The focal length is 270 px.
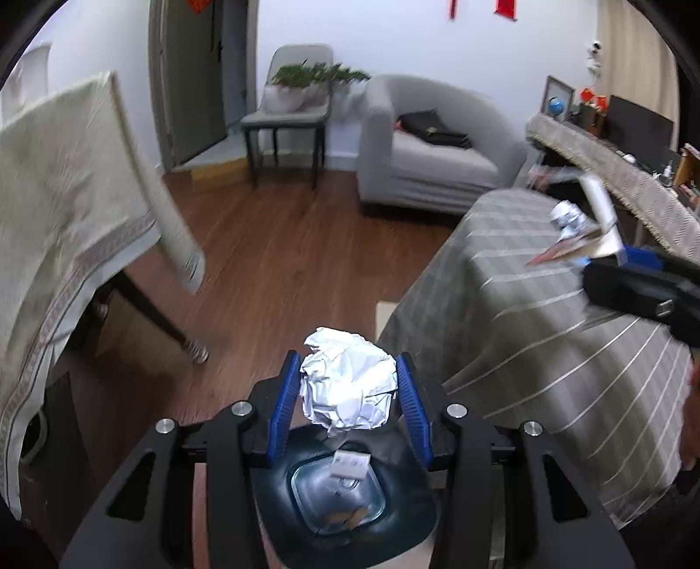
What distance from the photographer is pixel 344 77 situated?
3.400ft

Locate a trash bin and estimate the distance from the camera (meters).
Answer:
(411, 517), 0.398 meters

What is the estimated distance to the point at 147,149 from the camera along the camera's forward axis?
1370 millimetres

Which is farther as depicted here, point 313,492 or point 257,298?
point 257,298

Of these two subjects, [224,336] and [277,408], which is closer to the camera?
[277,408]

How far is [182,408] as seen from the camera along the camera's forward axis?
22.25 inches

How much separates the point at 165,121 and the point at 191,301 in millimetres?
1705

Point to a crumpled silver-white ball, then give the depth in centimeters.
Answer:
(348,385), 10.2 centimeters

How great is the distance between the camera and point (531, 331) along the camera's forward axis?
0.17 m

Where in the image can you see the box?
(600, 206)

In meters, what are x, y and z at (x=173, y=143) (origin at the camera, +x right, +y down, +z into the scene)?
(-1.400, -1.174, 1.580)

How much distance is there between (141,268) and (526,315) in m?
1.26

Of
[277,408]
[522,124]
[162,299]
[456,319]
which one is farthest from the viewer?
[522,124]

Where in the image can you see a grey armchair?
[437,166]

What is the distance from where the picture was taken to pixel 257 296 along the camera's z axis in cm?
84.9

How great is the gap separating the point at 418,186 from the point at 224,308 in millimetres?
867

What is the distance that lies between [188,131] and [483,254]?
2468 mm

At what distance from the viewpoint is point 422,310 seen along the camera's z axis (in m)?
0.32

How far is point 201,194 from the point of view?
134.1 cm

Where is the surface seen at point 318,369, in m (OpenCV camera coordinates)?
(-0.012, 0.032, 0.103)

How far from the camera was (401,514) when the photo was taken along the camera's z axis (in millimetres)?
414
